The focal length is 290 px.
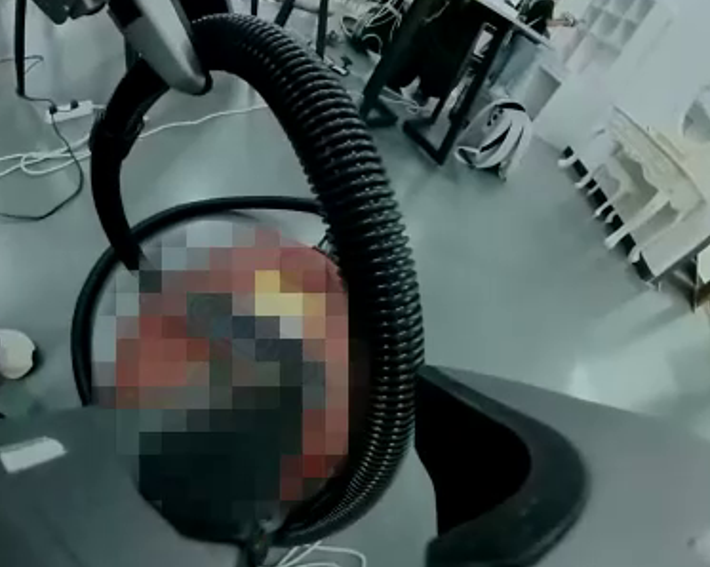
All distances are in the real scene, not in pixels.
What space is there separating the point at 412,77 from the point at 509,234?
4.155 ft

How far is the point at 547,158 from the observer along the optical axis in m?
2.138

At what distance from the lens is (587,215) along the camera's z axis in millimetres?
1833

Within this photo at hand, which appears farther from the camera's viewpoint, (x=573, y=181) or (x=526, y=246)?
(x=573, y=181)

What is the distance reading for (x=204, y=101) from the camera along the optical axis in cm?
96.8

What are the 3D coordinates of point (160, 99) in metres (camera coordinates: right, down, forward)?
(-0.808, -0.710, 0.887)

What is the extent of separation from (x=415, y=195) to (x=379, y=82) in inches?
20.71

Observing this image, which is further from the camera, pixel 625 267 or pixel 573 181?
pixel 573 181

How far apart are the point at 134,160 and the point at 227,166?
0.313 meters

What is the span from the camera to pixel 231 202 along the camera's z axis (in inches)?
29.14

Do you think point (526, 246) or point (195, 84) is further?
point (526, 246)

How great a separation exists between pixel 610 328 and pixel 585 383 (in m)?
0.501

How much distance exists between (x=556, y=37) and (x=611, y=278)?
3134mm

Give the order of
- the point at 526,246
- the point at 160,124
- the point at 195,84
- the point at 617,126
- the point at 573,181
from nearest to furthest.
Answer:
the point at 195,84 < the point at 160,124 < the point at 526,246 < the point at 617,126 < the point at 573,181

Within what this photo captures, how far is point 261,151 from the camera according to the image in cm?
95.2

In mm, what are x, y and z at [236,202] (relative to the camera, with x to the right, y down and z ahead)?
(-328, -214, 740)

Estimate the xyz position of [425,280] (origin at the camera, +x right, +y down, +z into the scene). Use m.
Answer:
(0.232, -0.006, 0.946)

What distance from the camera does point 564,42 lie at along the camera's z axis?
217.0 centimetres

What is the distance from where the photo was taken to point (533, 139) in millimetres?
2305

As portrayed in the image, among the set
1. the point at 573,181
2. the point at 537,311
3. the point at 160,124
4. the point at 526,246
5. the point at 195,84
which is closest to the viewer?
the point at 195,84

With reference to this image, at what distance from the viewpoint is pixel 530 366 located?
3.032ft

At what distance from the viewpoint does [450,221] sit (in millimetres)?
1143

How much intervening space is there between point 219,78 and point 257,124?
42.1 centimetres
